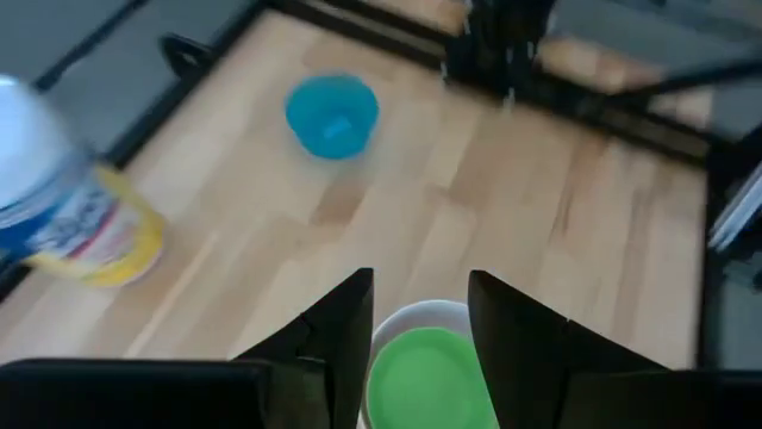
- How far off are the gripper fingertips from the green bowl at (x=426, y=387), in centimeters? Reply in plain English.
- Straight-line range from the fingertips to the green bowl at (x=426, y=387): 30.1 centimeters.
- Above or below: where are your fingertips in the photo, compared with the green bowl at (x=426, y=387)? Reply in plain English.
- In the photo, the fingertips are above the green bowl at (x=426, y=387).
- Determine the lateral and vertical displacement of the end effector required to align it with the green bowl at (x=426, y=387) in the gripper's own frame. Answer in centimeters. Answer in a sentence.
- To center the green bowl at (x=426, y=387) on the tool axis, the gripper moves 3.0 centimeters right and 22.5 centimeters down.
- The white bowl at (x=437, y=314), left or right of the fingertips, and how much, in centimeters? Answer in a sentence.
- With respect to the gripper tips, the lateral displacement of the white bowl at (x=437, y=314) is 4.0 centimeters right.
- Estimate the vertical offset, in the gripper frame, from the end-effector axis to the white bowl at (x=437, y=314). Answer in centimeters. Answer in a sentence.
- The up/down offset of the white bowl at (x=437, y=314) from the tool axis, in gripper coordinates, is 15.7 centimeters down.
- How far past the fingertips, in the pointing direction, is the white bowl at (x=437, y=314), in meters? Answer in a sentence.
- For the fingertips to be even with the white bowl at (x=437, y=314), the arm must advance 0.221 meters.
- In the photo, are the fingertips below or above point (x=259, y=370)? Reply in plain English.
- In the photo, the fingertips are above point (x=259, y=370).
